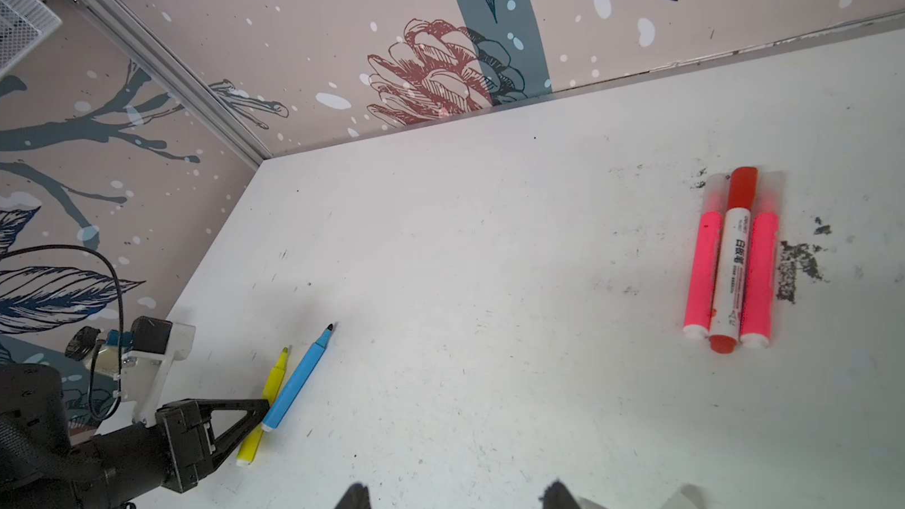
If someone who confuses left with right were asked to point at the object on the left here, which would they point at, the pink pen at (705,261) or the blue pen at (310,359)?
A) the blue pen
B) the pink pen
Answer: B)
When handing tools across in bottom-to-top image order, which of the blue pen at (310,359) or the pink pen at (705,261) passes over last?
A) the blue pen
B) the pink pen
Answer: B)
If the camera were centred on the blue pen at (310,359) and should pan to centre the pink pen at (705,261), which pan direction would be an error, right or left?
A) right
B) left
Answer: B)
